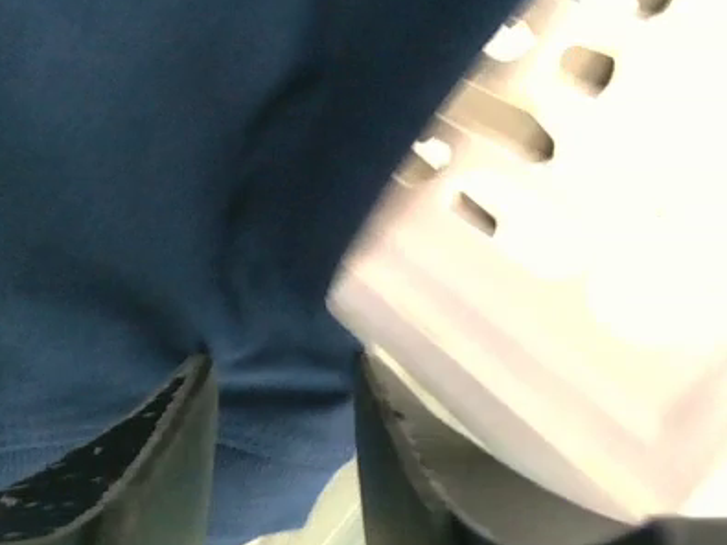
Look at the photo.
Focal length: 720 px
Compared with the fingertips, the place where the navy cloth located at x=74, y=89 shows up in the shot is higher.
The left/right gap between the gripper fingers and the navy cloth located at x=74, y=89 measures 2.7 cm to the left.
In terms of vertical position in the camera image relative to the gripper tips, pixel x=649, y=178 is further up.
